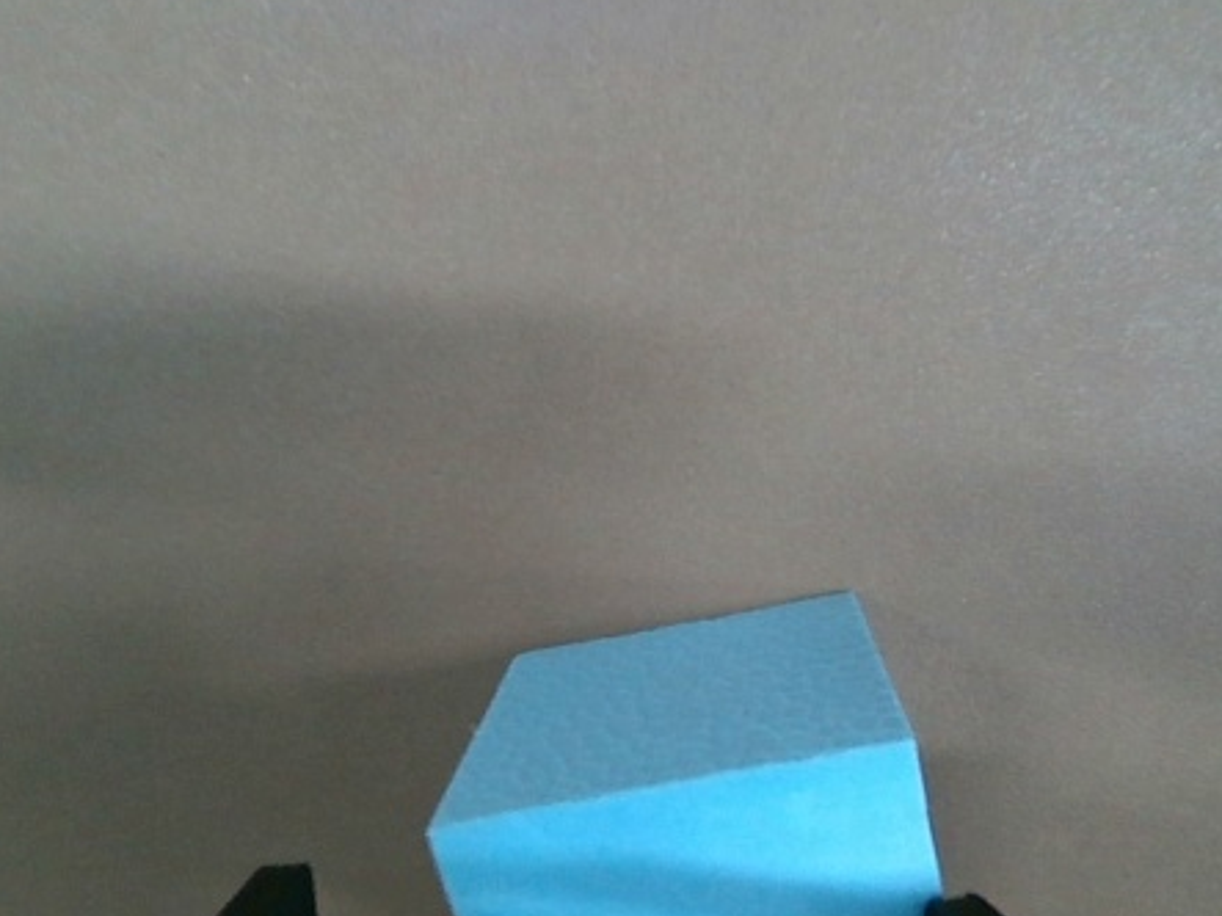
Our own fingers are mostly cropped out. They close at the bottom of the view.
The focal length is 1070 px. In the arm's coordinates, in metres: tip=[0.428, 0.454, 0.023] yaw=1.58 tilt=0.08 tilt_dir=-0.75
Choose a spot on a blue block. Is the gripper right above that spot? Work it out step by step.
Blue block: at (699, 906)
Spot straight below the gripper: (634, 886)
Gap right in the picture ≈ 0.011 m
Gap up in the picture ≈ 0.015 m
Picture right, in the arm's axes = (cos(yaw), sin(yaw)) = (cos(1.58), sin(1.58)) = (-0.009, 1.000)
Picture up, in the arm's axes = (-sin(yaw), cos(yaw)) = (-1.000, -0.009)
Move = gap right * picture right + gap up * picture up = 0.011 * (-0.009, 1.000) + 0.015 * (-1.000, -0.009) = (-0.015, 0.011) m
New position = tip + move = (0.428, 0.454) + (-0.015, 0.011) = (0.413, 0.465) m
Distance to move = sqrt((-0.015)^2 + 0.011^2) = 0.019 m
Lined up (within 0.02 m)? 0.019 < 0.02, so yes
